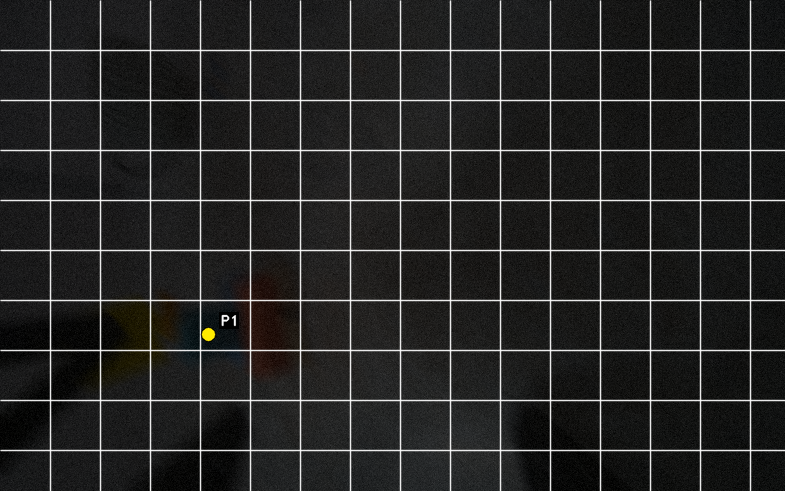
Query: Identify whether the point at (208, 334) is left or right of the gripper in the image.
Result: left
